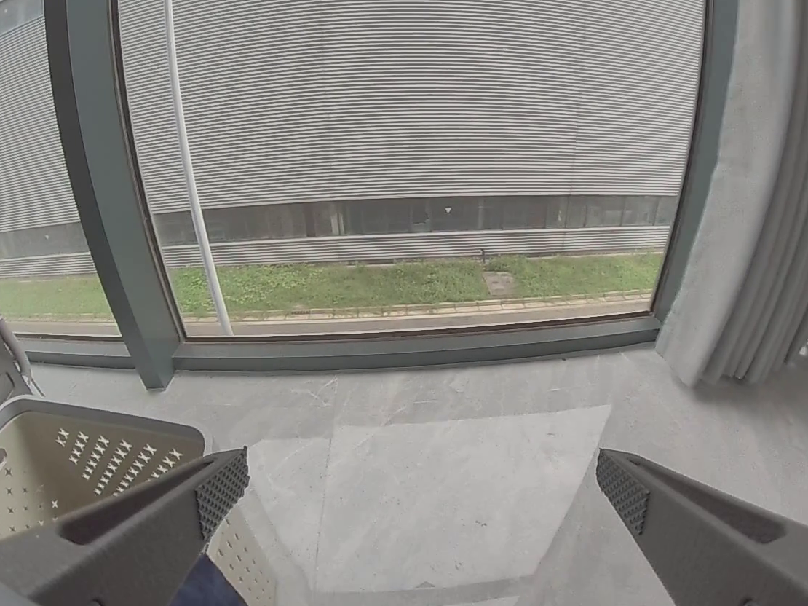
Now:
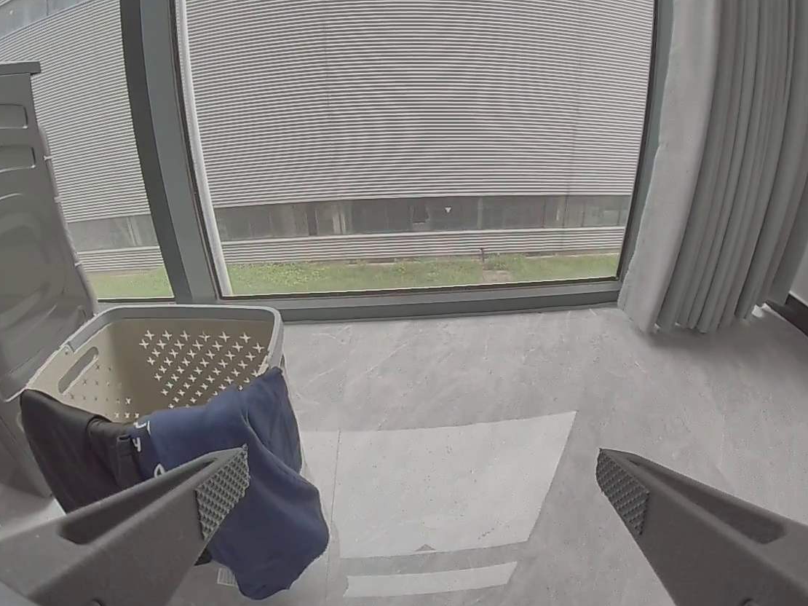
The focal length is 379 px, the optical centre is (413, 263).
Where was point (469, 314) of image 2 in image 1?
[480, 362]
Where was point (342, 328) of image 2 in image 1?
[326, 382]
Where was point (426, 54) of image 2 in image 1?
[429, 41]
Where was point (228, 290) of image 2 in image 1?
[188, 324]
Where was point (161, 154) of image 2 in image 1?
[96, 175]
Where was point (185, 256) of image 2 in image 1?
[134, 297]
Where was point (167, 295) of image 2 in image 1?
[125, 334]
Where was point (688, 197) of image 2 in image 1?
[755, 230]
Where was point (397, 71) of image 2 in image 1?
[391, 63]
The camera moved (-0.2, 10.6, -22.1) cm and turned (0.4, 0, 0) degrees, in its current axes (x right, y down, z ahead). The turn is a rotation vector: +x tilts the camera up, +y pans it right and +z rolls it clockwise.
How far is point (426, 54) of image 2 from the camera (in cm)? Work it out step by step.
In image 1: (429, 41)
Lens distortion: too large to triangulate
Estimated depth ≈ 94.7 cm
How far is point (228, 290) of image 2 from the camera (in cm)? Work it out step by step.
In image 1: (188, 324)
Lens distortion: too large to triangulate
Estimated depth ≈ 119.7 cm
